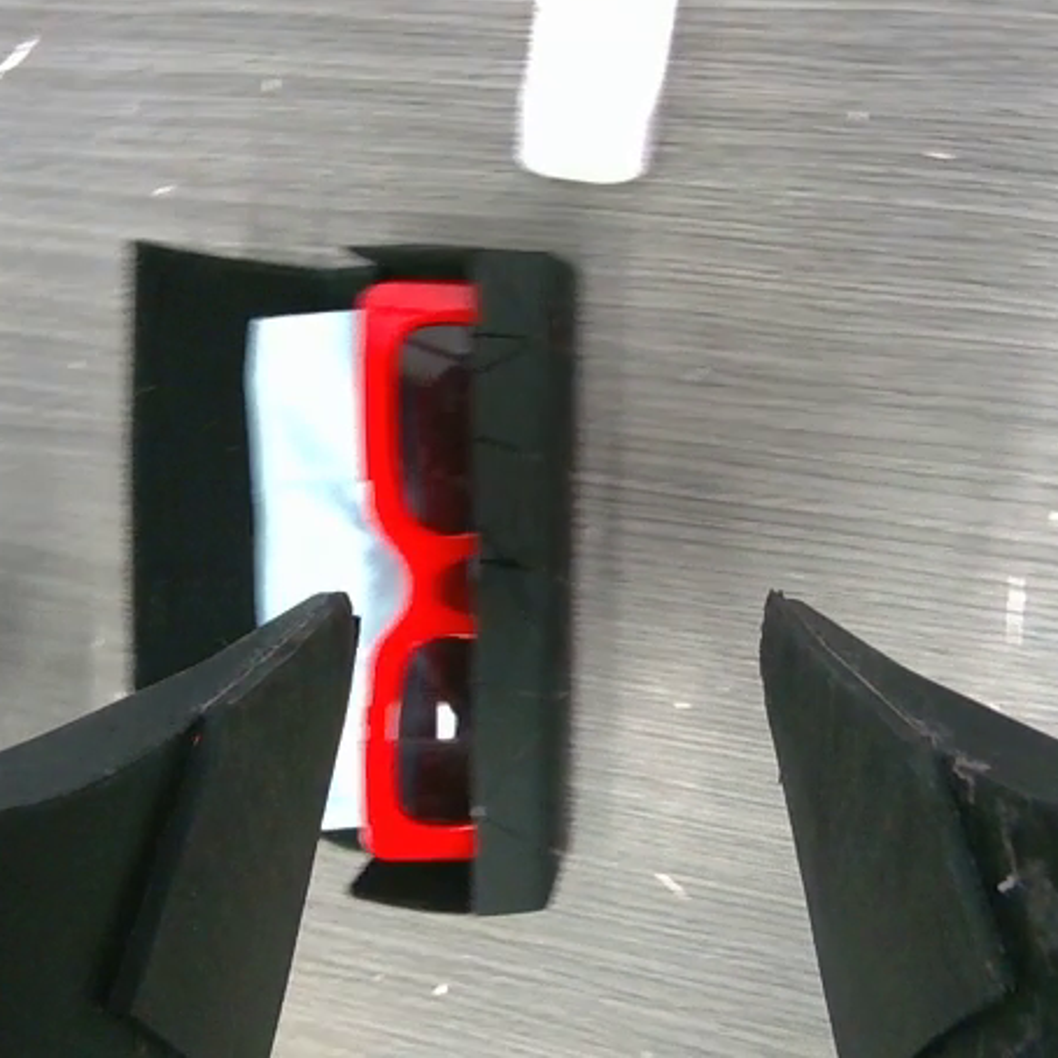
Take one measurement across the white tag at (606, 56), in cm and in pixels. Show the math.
Physical size ~ 3.2 cm
Opposite edges: (530, 45), (668, 66)
Apparent size = sqrt((668 - 530)**2 + (66 - 45)**2) = 140 px
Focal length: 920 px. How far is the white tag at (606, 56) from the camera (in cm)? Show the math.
Distance from the camera = focal length * physical size / apparent size = 920 * 3.2 / 140 = 21.0 cm
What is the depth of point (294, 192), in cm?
24.6
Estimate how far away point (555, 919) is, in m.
0.254
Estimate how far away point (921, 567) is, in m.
0.225
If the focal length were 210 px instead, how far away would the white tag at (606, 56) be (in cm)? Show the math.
Distance from the camera = focal length * physical size / apparent size = 210 * 3.2 / 140 = 4.8 cm
